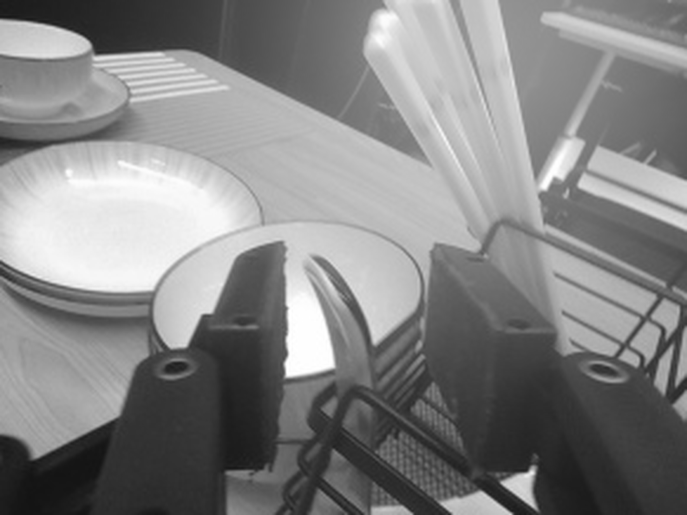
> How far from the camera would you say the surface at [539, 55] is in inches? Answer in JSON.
{"result_in": 62.8}
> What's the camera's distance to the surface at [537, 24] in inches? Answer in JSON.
{"result_in": 63.6}
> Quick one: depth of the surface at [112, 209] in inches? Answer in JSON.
{"result_in": 14.4}
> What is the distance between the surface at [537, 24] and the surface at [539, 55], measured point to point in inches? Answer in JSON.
{"result_in": 4.1}
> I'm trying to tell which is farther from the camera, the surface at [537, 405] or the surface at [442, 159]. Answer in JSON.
{"result": "surface at [442, 159]"}
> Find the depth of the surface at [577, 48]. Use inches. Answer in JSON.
{"result_in": 68.2}
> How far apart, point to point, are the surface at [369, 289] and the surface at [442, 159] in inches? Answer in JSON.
{"result_in": 2.8}
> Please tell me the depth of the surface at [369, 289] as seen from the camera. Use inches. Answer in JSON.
{"result_in": 8.8}
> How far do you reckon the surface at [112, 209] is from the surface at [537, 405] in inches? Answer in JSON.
{"result_in": 14.0}
